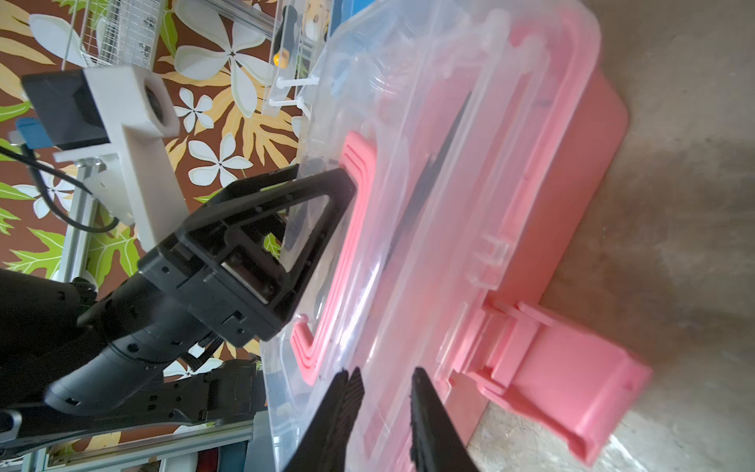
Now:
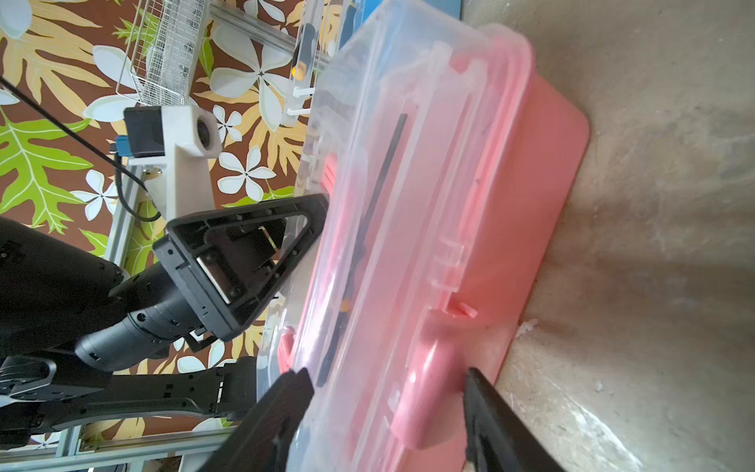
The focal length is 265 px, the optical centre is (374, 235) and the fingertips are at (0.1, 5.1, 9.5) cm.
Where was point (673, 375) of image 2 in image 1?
[679, 391]
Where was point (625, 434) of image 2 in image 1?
[631, 444]
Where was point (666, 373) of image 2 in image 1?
[672, 389]
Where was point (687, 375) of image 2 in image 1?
[691, 392]
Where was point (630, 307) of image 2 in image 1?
[637, 327]
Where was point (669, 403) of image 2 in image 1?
[674, 417]
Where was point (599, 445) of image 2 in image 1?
[605, 452]
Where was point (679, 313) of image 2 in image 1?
[685, 335]
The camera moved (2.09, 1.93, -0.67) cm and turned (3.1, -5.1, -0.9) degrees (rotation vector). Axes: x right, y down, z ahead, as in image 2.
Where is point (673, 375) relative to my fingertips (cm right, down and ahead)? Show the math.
In image 1: (679, 391)
Lens distortion: small
With the camera's turn undone = (679, 391) rotated by (-3.1, 5.1, 0.9) degrees = (751, 438)
Parallax in x = 751 - 673 = 78 px
Pixels from centre = 751 - 374 = 377 px
Depth = (focal length × move right - pixels from centre × move ahead) / parallax = (265 × 2.09 - 377 × (-0.67)) / 78 = (553.85 - (-252.59)) / 78 = 806.44 / 78 = 10.3 cm
Right of the camera ≈ 11.7 cm
Down from the camera ≈ 5.1 cm
From the fingertips = (right, down, depth) - fingertips = (11.7, 5.1, 10.3) - (0.1, 5.1, 9.5) = (11.6, 0.0, 0.8) cm
Would the fingertips close on that exact spot? no
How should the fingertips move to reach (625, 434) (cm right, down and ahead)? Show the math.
In image 1: (631, 444)
Lens distortion: small
With the camera's turn undone = (631, 444) rotated by (-3.1, 5.1, 0.9) degrees = (692, 497)
Parallax in x = 692 - 625 = 67 px
Pixels from centre = 692 - 374 = 318 px
Depth = (focal length × move right - pixels from centre × move ahead) / parallax = (265 × 2.09 - 318 × (-0.67)) / 67 = (553.85 - (-213.06)) / 67 = 766.91 / 67 = 11.4 cm
Right of the camera ≈ 10.8 cm
Down from the camera ≈ 8.0 cm
From the fingertips = (right, down, depth) - fingertips = (10.8, 8.0, 11.4) - (0.1, 5.1, 9.5) = (10.7, 2.9, 1.9) cm
Would the fingertips close on that exact spot? no
